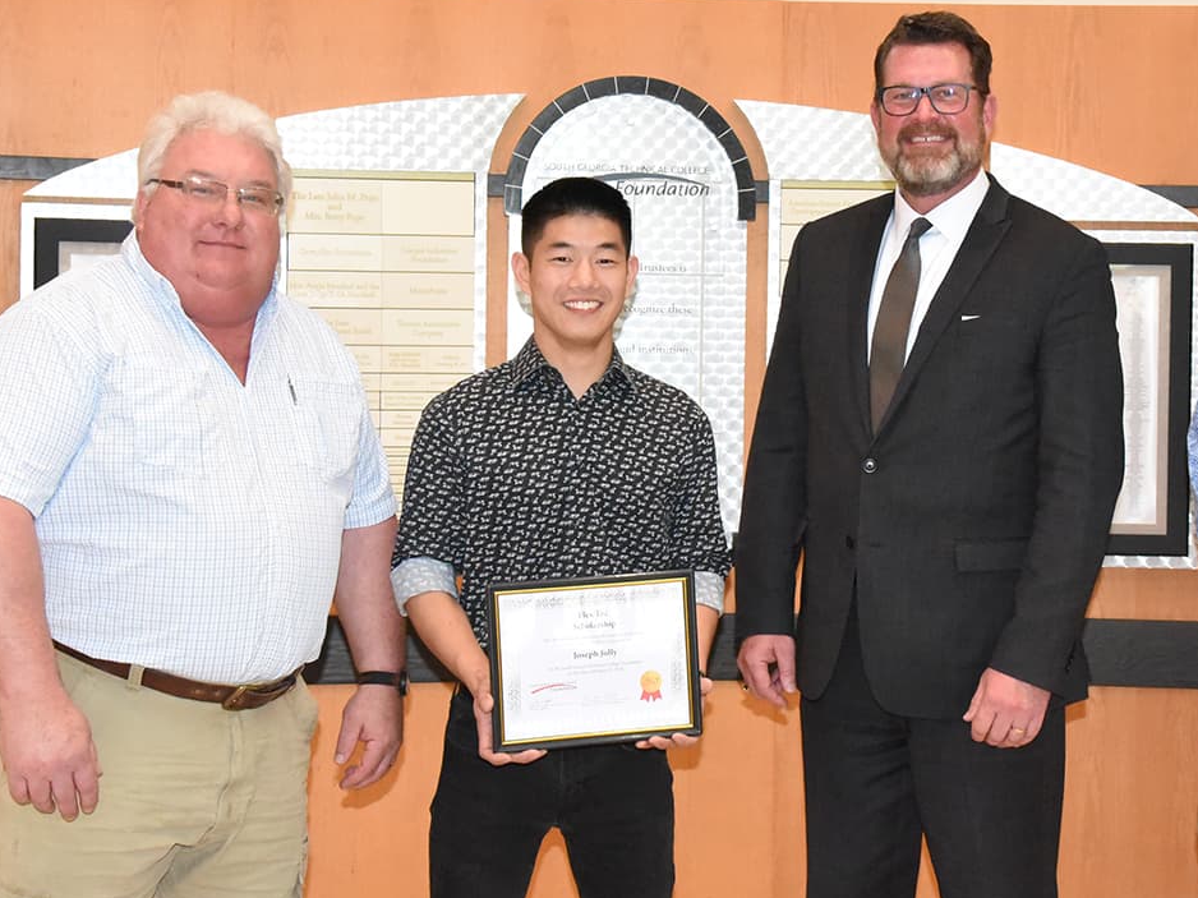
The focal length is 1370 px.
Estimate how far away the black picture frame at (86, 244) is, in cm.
357.2
